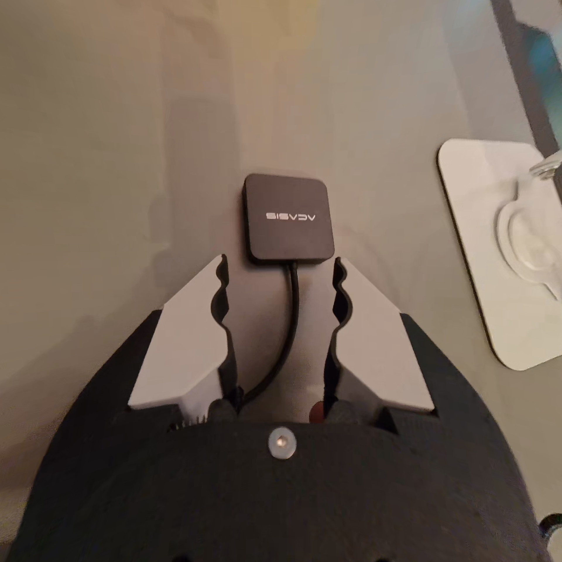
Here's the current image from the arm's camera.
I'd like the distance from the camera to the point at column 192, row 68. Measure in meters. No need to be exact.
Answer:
0.17
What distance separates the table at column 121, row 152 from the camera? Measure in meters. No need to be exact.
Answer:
0.15
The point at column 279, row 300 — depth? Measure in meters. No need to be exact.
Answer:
0.16
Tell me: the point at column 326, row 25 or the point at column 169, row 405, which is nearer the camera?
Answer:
point at column 169, row 405
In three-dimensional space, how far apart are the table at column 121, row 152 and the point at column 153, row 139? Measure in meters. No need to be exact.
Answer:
0.02
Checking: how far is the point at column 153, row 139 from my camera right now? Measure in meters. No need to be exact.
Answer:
0.15
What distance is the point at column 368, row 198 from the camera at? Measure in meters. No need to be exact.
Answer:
0.20
